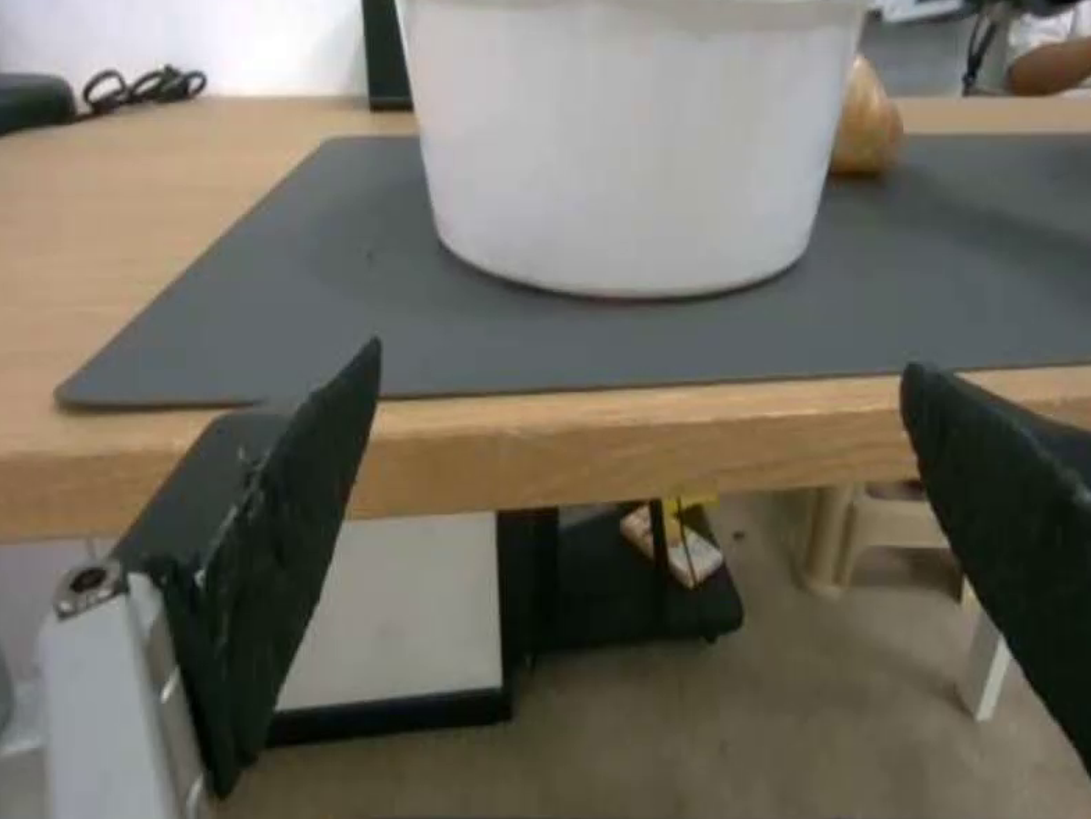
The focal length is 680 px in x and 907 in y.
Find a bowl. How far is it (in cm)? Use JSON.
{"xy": [630, 132], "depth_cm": 25.3}
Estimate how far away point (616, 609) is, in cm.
125.5
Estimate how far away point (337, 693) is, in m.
1.07
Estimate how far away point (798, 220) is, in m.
0.31
